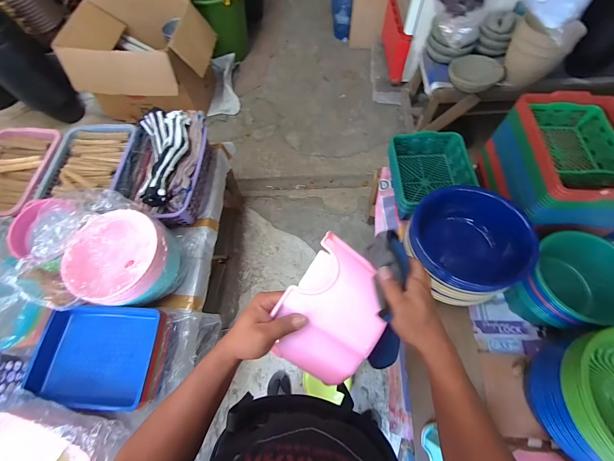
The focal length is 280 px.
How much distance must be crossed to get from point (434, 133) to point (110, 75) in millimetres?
1631

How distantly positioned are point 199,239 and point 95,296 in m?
0.369

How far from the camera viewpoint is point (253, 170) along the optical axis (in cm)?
174.0

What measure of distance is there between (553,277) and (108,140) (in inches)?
67.68

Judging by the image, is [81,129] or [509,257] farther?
[81,129]

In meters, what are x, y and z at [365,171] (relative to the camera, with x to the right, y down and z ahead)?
(0.367, -0.368, 1.730)

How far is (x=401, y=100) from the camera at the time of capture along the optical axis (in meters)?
1.772

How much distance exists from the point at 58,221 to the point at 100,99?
1330 mm

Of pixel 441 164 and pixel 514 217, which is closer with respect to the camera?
pixel 514 217

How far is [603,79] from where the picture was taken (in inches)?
50.00

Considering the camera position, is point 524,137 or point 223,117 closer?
point 524,137

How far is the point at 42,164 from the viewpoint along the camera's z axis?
1.070m

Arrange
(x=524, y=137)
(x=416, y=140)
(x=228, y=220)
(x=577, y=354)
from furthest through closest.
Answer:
1. (x=228, y=220)
2. (x=416, y=140)
3. (x=524, y=137)
4. (x=577, y=354)

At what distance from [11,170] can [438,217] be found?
167.5cm

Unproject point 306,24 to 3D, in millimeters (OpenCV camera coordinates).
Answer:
(-3, -1593, 2152)

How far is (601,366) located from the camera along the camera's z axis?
2.304ft

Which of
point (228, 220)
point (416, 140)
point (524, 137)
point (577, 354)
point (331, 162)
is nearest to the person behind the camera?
point (577, 354)

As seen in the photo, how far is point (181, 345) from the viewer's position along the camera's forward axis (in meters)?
0.891

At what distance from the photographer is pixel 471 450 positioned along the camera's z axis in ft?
1.000

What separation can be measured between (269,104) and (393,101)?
838 millimetres

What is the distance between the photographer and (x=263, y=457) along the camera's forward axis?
0.990ft

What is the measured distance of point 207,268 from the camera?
1080 mm

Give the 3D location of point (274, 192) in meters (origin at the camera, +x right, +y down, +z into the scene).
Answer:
(-0.195, -0.231, 1.687)
